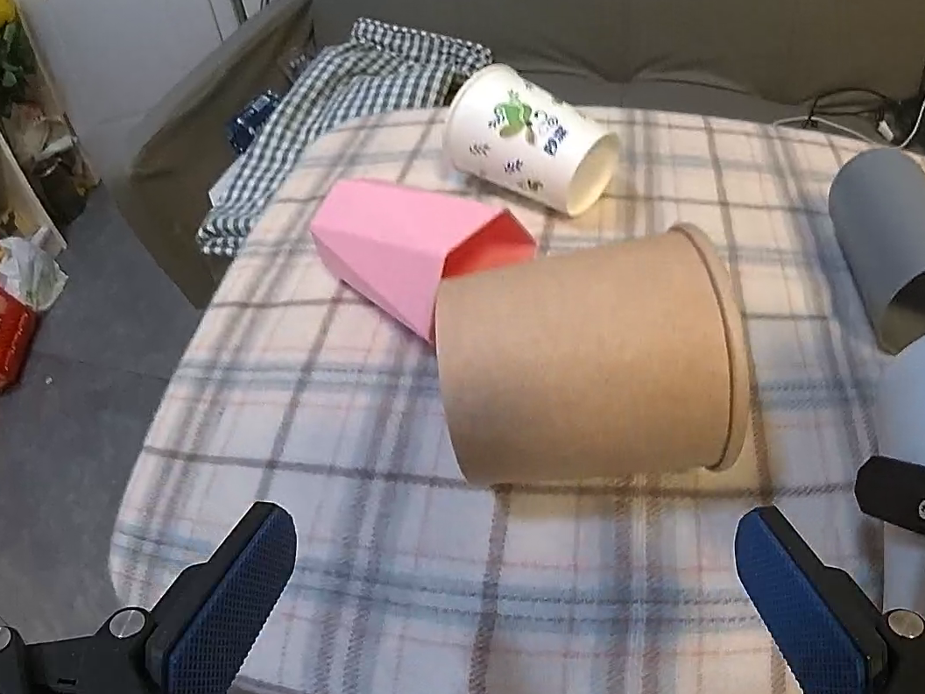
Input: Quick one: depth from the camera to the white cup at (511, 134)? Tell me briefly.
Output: The camera is 10.4 inches from the white cup at (511, 134).
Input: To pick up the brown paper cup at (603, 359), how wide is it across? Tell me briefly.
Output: Maybe 3.4 inches.
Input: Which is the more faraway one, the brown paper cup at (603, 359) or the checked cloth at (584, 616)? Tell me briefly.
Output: The checked cloth is deeper.
